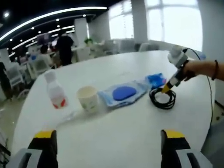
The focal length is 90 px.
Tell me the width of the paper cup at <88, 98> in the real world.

58 millimeters

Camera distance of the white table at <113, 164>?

165 millimeters

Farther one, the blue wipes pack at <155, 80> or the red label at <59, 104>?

the blue wipes pack

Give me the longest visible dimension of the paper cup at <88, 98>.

90 millimeters

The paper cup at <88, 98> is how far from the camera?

268 millimeters

